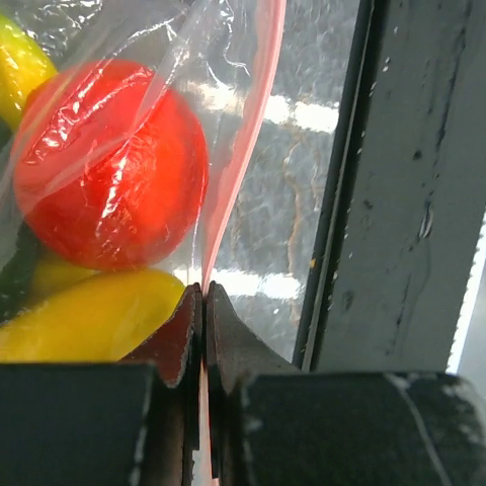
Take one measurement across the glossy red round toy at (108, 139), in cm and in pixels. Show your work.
True size ≈ 8.2 cm
Endpoints: (104, 61), (117, 269)
Apparent size = √((117 − 104)² + (269 − 61)²) = 208 px
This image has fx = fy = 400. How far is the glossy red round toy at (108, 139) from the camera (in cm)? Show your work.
Depth = focal length × true size ÷ apparent size = 400 × 8.2 ÷ 208 = 15.8 cm
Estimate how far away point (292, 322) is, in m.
0.290
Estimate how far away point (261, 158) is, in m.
0.264
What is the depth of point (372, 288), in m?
0.296
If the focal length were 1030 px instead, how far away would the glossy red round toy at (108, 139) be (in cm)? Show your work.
Depth = focal length × true size ÷ apparent size = 1030 × 8.2 ÷ 208 = 40.6 cm
